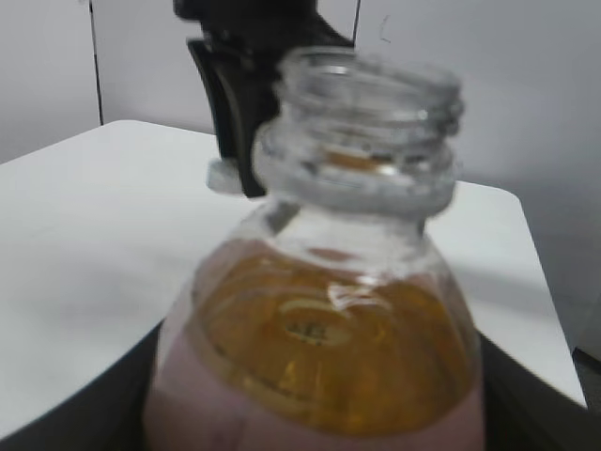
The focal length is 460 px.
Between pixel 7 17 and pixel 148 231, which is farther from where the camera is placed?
pixel 7 17

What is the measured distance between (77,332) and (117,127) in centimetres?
41.6

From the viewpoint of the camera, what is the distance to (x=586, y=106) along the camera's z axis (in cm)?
51.2

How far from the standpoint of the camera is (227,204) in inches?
18.40

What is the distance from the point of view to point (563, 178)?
1.798 ft

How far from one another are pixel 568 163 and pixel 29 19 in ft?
2.181

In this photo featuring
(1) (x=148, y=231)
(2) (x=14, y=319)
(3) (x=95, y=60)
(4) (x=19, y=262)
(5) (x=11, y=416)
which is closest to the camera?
(5) (x=11, y=416)

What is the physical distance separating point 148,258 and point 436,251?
250 millimetres

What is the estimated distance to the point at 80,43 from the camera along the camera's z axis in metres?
0.636

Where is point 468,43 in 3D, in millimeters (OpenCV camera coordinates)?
(192, -190, 532)

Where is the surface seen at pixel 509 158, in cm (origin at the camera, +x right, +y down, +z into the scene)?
(25.3, -6.3, 56.3)

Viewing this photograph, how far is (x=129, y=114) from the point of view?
69.0cm

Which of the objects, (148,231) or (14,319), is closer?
(14,319)

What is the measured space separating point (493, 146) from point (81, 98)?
0.561 metres

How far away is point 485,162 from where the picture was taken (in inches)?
22.62

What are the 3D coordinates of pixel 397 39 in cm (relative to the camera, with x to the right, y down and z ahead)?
(11.6, -20.3, 55.5)

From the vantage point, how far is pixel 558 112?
52.4 cm

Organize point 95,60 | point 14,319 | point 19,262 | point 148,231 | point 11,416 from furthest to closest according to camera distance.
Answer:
1. point 95,60
2. point 148,231
3. point 19,262
4. point 14,319
5. point 11,416

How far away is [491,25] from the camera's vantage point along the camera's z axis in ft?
1.696

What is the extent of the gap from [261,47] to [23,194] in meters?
0.352

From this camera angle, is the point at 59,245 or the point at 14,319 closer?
the point at 14,319

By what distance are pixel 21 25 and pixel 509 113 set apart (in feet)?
1.935

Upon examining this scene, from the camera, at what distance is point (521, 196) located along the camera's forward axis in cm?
57.3
